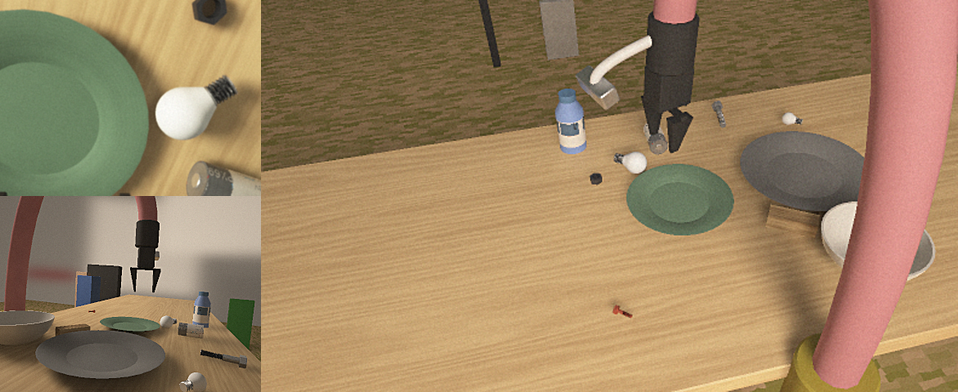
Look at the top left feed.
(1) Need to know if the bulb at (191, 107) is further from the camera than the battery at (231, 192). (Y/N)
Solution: N
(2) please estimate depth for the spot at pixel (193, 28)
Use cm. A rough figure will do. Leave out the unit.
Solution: 21
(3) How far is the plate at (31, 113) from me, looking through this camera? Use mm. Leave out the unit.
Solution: 215
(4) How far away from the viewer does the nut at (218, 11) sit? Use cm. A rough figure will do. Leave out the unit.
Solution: 20
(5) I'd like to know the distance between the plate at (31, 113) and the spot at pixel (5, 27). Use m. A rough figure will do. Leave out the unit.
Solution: 0.07
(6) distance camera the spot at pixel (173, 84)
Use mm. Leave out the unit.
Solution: 220
